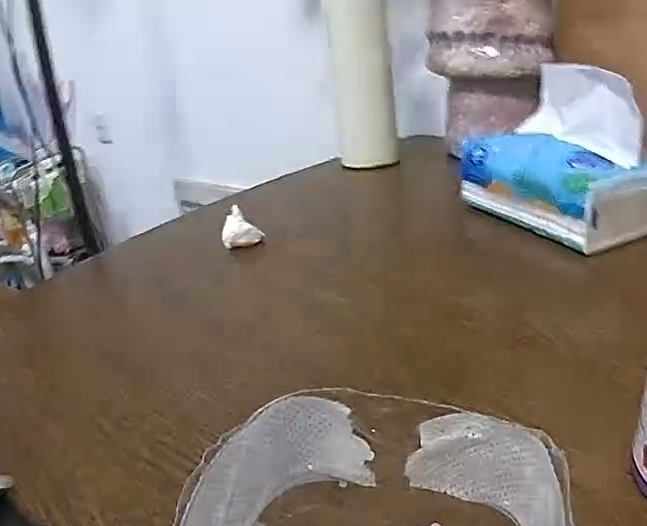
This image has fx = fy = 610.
Find which of the surface at column 12, row 197 and the surface at column 495, row 42 lies farther from the camera.
the surface at column 12, row 197
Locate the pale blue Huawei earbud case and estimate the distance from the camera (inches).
The camera can't see the pale blue Huawei earbud case from here.
